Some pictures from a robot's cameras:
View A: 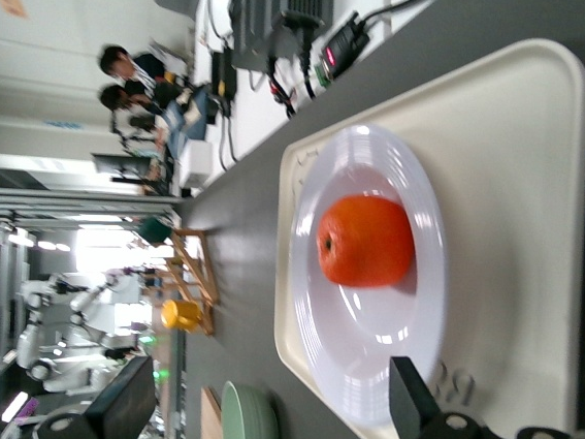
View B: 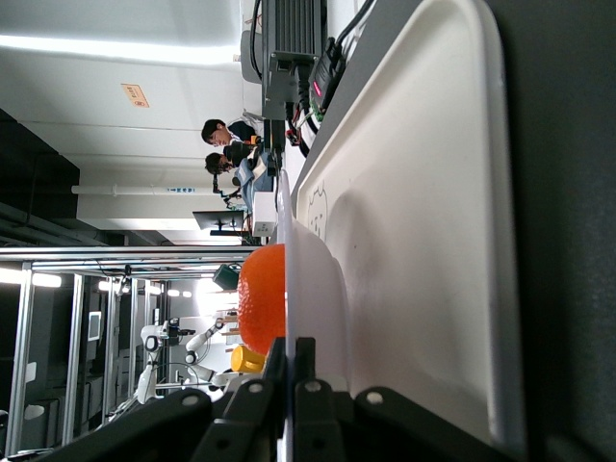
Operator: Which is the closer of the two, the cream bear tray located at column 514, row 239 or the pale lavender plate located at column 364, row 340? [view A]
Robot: The cream bear tray.
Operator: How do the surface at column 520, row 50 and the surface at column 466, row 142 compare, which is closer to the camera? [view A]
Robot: The surface at column 520, row 50.
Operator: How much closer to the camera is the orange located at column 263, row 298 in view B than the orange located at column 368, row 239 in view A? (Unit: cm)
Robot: 8 cm.
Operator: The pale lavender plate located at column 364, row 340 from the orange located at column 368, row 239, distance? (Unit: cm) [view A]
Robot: 12 cm.
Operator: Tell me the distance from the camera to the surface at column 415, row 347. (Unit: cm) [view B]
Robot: 16 cm.
